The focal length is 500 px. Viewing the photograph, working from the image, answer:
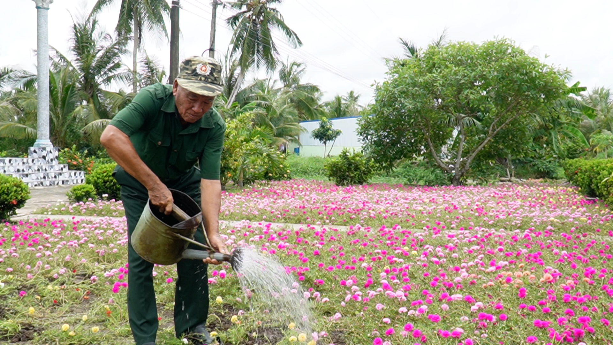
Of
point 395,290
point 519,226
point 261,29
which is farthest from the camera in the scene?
point 261,29

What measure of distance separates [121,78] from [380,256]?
23.0 m

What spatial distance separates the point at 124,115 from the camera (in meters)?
2.57

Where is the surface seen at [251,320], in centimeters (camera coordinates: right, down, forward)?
(-36, 97, 329)

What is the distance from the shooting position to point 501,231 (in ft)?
19.9

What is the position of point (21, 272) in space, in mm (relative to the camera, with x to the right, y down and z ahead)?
(-2524, 883, 4453)

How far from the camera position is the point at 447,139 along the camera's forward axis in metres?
15.7

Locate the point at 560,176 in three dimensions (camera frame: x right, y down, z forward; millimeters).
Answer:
(9366, 147, 18562)

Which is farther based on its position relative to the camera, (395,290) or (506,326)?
(395,290)

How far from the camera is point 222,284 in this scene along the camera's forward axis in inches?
158

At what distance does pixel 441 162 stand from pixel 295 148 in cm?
2747

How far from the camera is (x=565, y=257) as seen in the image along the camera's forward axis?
4332mm

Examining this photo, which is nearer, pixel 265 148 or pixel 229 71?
pixel 265 148

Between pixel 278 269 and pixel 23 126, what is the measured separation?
21405 millimetres

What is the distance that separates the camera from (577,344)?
2.65 metres

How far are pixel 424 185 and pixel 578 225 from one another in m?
8.13

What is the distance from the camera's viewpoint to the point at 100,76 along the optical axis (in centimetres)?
2398

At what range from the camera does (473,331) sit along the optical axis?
2891 millimetres

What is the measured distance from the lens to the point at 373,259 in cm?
445

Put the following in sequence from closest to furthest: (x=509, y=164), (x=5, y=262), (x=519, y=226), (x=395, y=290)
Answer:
1. (x=395, y=290)
2. (x=5, y=262)
3. (x=519, y=226)
4. (x=509, y=164)

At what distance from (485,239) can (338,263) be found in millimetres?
1896

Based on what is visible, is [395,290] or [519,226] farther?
[519,226]

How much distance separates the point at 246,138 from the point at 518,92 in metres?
7.20
